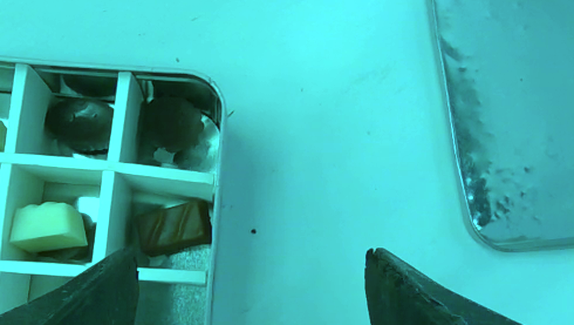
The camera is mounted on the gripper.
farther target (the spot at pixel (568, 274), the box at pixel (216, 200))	the spot at pixel (568, 274)
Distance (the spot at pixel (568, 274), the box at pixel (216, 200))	20.7 cm
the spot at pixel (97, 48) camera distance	27.9 cm
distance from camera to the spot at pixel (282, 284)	26.3 cm
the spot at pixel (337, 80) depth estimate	29.5 cm
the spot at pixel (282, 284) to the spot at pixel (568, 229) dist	16.6 cm
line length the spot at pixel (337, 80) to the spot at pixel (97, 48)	13.5 cm
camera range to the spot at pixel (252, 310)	25.8 cm
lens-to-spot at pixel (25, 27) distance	27.5 cm
